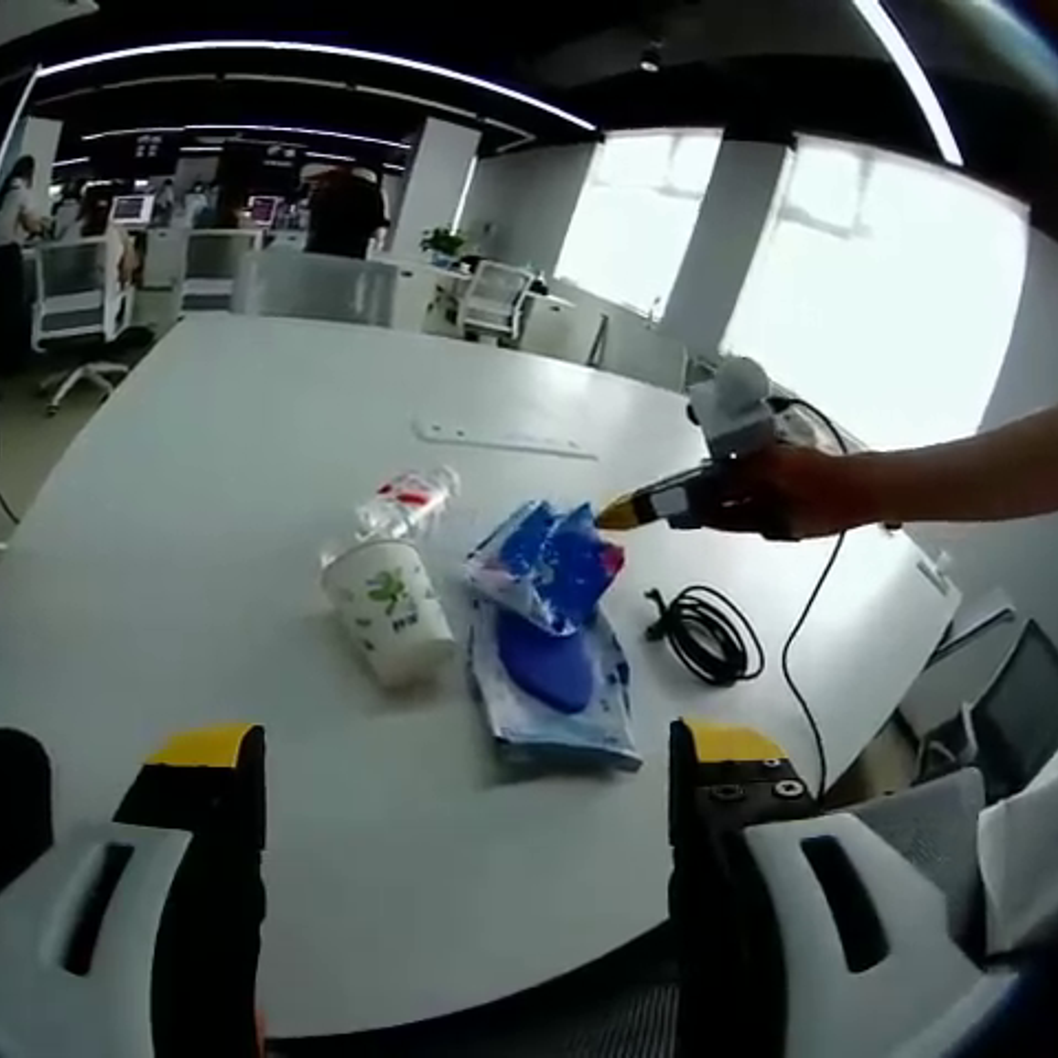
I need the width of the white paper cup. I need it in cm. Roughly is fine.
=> The real width of the white paper cup is roughly 6 centimeters.
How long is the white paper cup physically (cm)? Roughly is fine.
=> The real-world length of the white paper cup comes to approximately 9 centimeters.
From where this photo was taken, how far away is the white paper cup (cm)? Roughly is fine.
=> The white paper cup has a depth from the camera of 28 centimeters.
